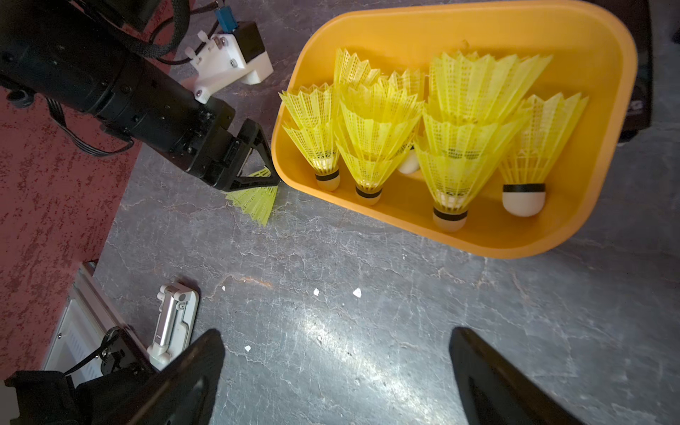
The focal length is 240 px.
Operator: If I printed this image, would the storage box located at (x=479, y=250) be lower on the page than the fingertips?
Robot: No.
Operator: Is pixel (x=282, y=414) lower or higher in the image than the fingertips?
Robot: Pixel (x=282, y=414) is lower in the image.
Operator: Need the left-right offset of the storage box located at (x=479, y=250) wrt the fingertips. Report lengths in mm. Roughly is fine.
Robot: From here, 89 mm to the right.
